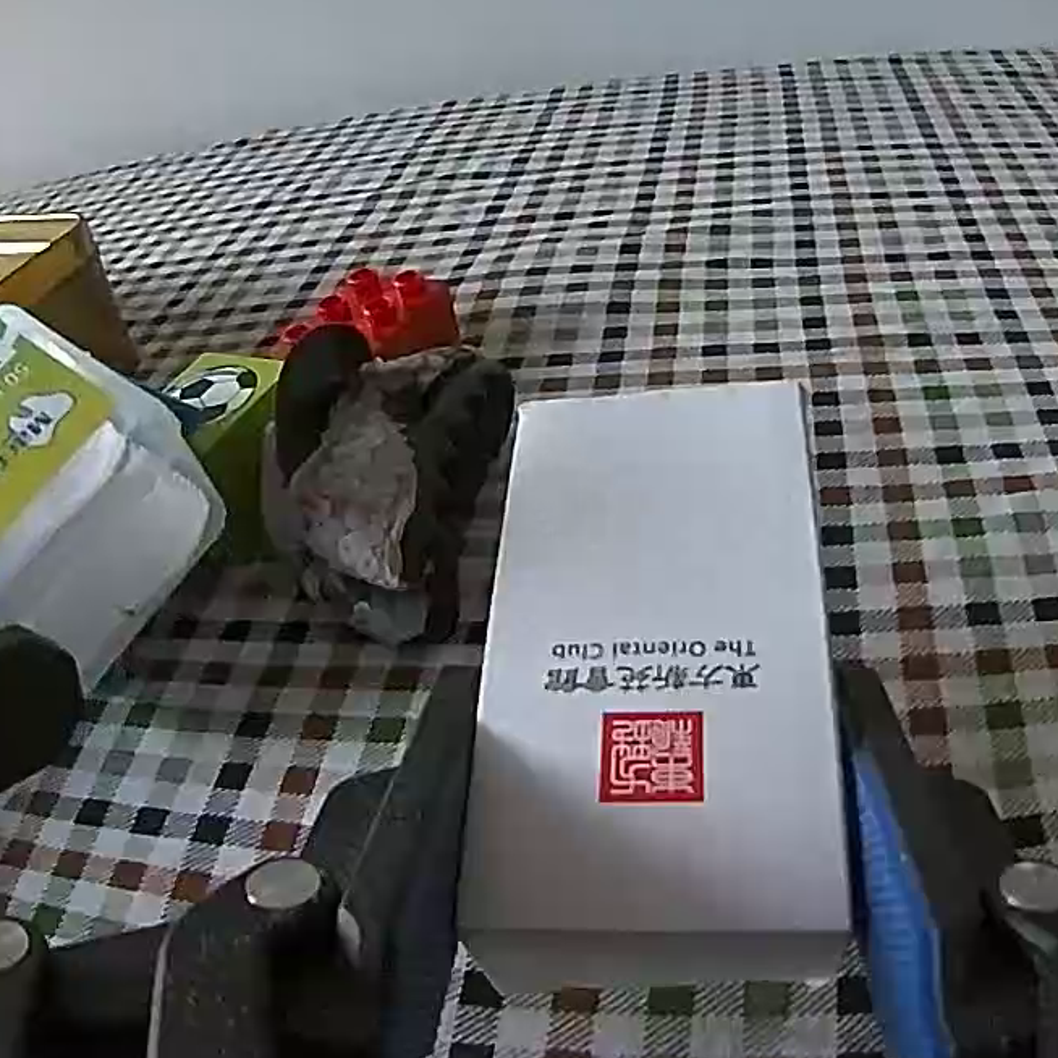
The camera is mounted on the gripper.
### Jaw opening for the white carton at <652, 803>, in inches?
1.5

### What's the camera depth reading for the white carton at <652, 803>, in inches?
3.9

